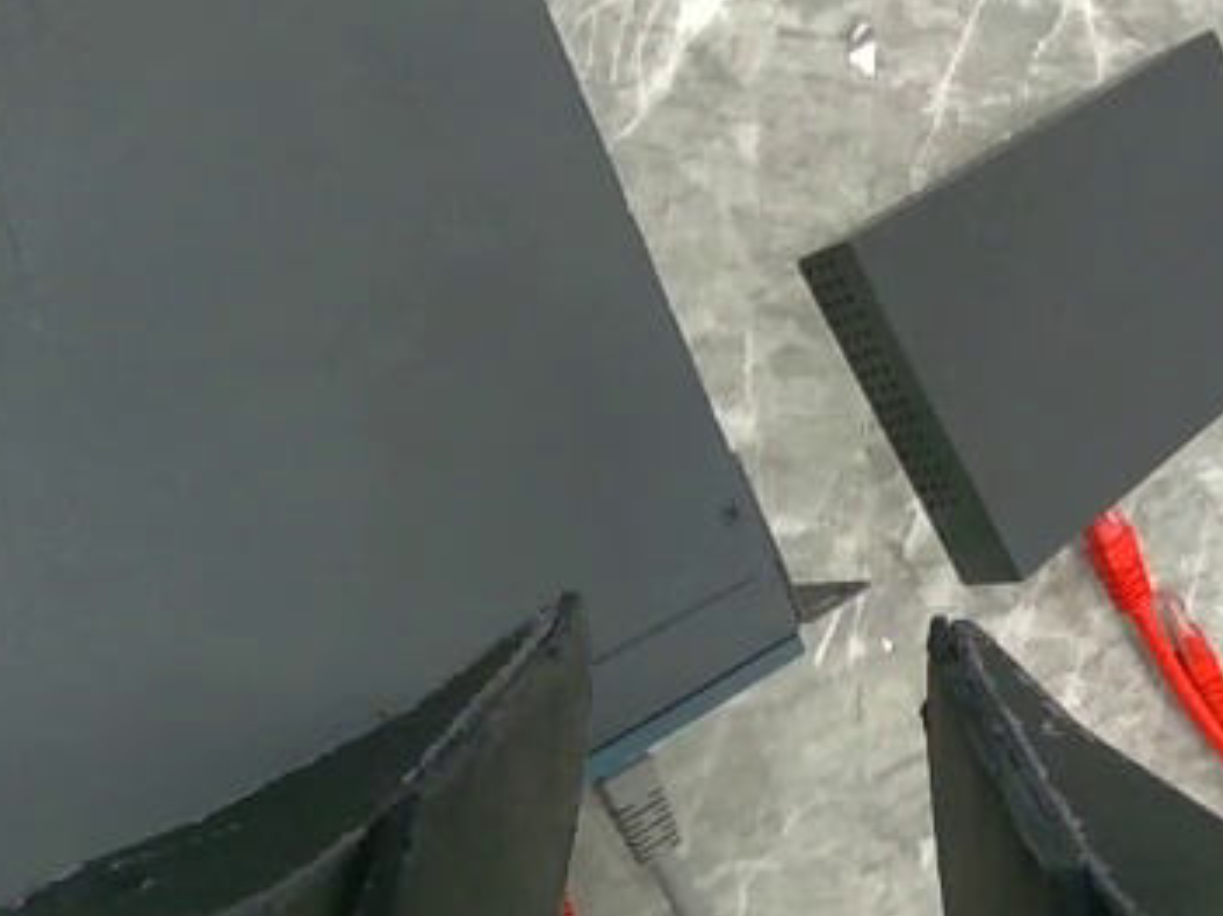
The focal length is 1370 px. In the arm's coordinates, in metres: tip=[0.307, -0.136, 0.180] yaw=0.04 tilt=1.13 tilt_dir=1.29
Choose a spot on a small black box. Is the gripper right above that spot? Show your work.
Small black box: pixel (1067, 304)
Going straight down, the gripper lands at: (414, 654)
Gap right in the image ≈ 0.177 m
Gap up in the image ≈ 0.098 m
Image right, in the arm's axes = (cos(yaw), sin(yaw)) = (cos(0.04), sin(0.04)) = (0.999, 0.040)
Image up, in the arm's axes = (-sin(yaw), cos(yaw)) = (-0.040, 0.999)
Move = gap right × image right + gap up × image up = 0.177 × (0.999, 0.040) + 0.098 × (-0.040, 0.999) = (0.173, 0.105) m
Goal = tip + move = (0.307, -0.136) + (0.173, 0.105) = (0.480, -0.031) m
Length of the move = √(0.173² + 0.105²) = 0.202 m
Lined up (within 0.02 m)? 0.202 ≥ 0.02, so no
